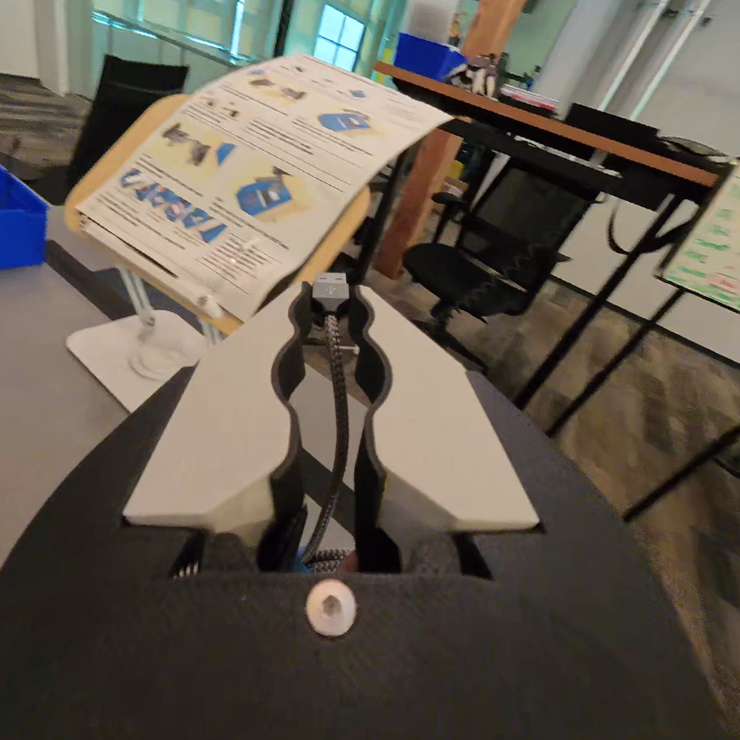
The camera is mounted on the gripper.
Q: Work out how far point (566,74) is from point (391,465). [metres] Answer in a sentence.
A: The Euclidean distance from point (566,74) to point (391,465) measures 4.038 metres.
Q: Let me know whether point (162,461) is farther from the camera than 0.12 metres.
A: No.
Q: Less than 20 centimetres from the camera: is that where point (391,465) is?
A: Yes.
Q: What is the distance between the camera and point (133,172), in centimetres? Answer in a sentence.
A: Along the camera's viewing axis, point (133,172) is 45.3 centimetres out.
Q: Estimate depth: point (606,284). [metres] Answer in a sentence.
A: From the viewpoint of this photo, point (606,284) is 1.679 metres away.
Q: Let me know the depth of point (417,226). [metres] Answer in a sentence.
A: From the viewpoint of this photo, point (417,226) is 2.714 metres away.
